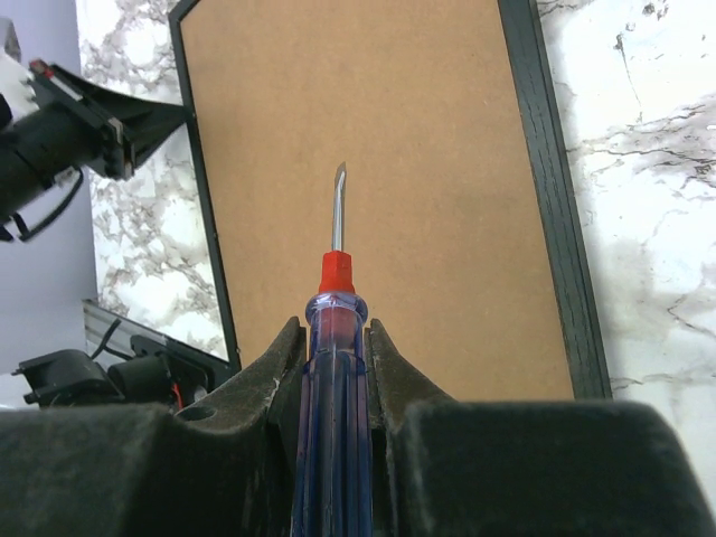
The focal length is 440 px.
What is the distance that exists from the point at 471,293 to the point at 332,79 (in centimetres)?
18.3

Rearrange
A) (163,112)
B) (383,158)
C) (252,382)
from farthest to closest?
(163,112) → (383,158) → (252,382)

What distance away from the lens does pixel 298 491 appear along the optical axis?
0.277 feet

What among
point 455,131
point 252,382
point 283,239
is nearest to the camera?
point 252,382

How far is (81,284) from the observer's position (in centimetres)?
72.4

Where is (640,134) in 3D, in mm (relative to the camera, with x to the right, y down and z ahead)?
(134, -66, 208)

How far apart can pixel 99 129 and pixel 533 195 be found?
354 millimetres

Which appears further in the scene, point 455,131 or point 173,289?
point 173,289

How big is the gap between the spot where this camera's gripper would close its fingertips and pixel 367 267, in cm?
16.8

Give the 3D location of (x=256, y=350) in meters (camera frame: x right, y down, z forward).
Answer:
(-0.099, 0.075, 0.414)

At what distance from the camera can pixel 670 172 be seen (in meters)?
0.203

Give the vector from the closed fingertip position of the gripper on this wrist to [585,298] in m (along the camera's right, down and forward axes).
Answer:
(0.121, -0.006, 0.075)

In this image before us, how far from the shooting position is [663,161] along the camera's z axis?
204 millimetres

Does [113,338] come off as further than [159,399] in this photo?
Yes

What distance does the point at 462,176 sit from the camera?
260mm

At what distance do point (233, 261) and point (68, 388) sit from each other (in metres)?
0.211

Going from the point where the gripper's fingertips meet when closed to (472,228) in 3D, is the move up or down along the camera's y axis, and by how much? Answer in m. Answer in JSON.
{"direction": "up", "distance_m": 0.045}

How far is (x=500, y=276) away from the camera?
0.827 ft

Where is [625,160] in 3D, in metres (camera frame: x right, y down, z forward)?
(0.130, -0.055, 0.213)

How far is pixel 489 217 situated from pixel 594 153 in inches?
2.44

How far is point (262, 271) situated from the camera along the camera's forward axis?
394 millimetres

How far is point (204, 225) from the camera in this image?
1.471 feet

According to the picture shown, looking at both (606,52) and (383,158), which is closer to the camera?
(606,52)

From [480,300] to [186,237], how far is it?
359mm

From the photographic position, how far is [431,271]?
0.281 metres

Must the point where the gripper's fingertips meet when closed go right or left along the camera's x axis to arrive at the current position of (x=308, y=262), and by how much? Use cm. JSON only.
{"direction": "left", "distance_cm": 3.7}

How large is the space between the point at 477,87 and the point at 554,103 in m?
0.046
